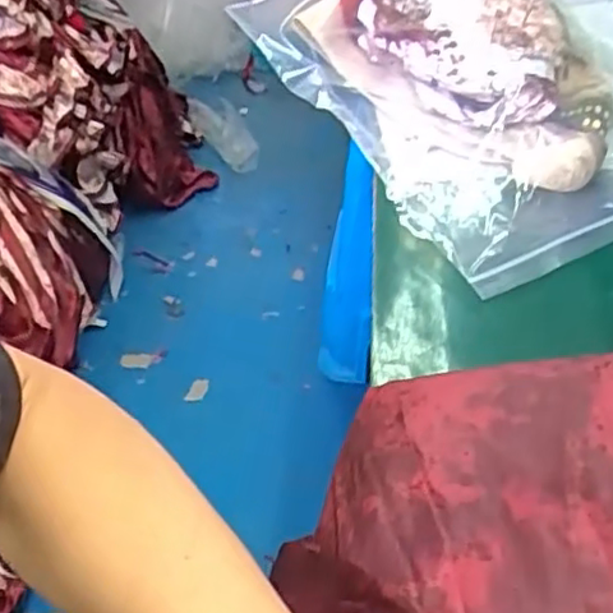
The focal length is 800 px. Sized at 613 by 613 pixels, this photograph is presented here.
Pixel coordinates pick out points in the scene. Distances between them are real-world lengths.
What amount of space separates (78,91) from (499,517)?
1425 millimetres

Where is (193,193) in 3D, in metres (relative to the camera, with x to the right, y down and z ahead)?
(-0.262, -0.264, 1.924)

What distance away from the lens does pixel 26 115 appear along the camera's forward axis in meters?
1.556

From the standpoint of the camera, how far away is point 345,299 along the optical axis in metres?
1.425

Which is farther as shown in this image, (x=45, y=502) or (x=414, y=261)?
(x=414, y=261)

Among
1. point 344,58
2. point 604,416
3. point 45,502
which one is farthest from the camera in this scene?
point 344,58

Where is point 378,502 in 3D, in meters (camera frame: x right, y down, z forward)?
(0.037, 0.102, 0.407)

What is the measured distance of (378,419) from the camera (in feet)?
1.459

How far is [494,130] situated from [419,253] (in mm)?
130

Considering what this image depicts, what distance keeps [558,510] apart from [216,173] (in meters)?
1.716

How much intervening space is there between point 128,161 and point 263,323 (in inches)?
18.32

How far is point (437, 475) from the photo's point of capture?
16.21 inches

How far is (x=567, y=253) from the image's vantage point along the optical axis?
54.0 centimetres

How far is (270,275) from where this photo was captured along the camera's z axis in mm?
1706

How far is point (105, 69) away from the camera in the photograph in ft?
5.669

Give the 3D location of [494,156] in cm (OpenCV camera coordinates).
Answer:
(14.3, -11.4, 60.0)

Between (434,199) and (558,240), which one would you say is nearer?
(558,240)

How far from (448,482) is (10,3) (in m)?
1.432

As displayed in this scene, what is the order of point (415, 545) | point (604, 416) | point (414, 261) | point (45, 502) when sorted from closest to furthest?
1. point (45, 502)
2. point (415, 545)
3. point (604, 416)
4. point (414, 261)

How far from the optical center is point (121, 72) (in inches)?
70.23

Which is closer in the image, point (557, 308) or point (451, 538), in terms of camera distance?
point (451, 538)

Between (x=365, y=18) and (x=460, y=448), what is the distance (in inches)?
17.65

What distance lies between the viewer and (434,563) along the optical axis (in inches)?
14.40
